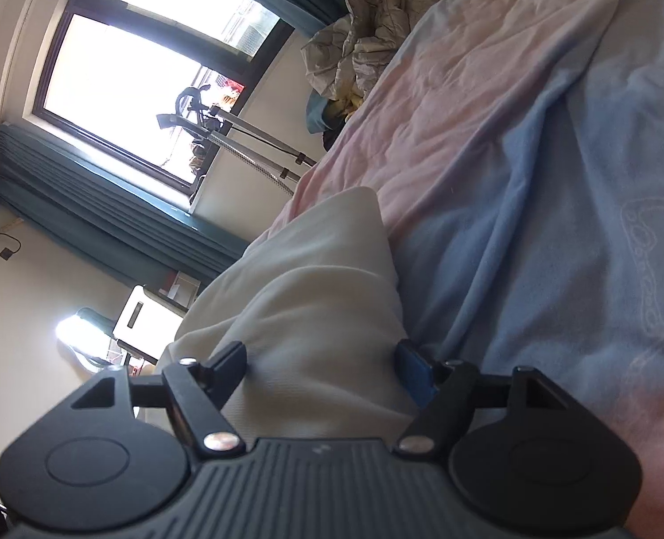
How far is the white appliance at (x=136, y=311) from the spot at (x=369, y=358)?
1.48 m

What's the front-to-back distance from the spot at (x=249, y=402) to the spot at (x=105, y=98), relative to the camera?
1.33 m

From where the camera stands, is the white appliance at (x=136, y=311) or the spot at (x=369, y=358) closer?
The spot at (x=369, y=358)

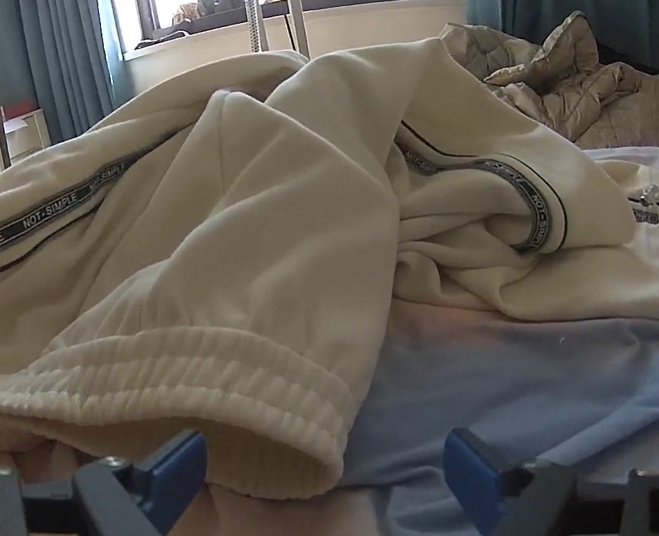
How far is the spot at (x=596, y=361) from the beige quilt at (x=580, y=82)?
1.03 m

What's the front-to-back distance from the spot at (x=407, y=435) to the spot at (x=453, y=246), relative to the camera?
0.11 m

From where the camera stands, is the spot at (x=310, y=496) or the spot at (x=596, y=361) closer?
The spot at (x=310, y=496)

